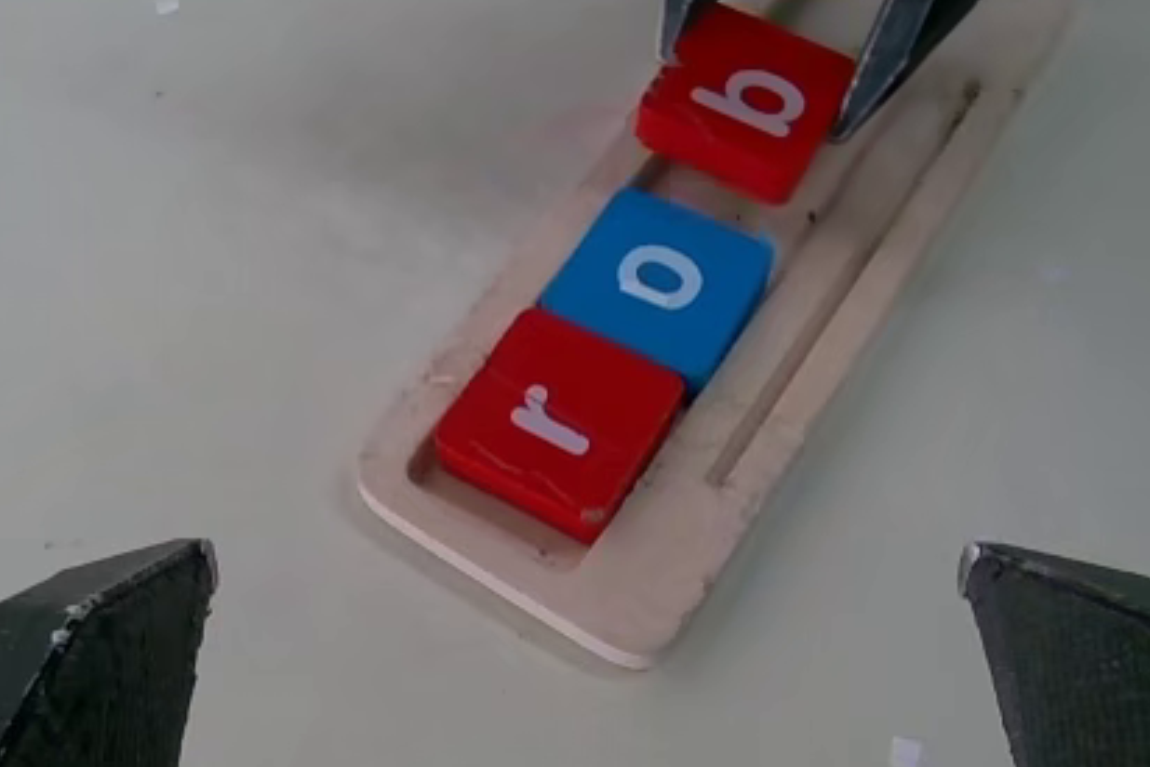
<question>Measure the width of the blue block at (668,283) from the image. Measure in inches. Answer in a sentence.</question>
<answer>The real width of the blue block at (668,283) is roughly 1.2 in.</answer>
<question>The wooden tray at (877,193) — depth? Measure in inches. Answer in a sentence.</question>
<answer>From the lens, the wooden tray at (877,193) is about 7.9 in away.</answer>
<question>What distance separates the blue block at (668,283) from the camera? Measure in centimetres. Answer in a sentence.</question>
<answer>Measured from the camera, the blue block at (668,283) is 18.5 cm away.</answer>
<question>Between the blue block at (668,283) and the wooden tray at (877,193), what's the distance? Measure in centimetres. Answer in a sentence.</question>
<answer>The distance separating the blue block at (668,283) and the wooden tray at (877,193) is roughly 4.7 cm.</answer>
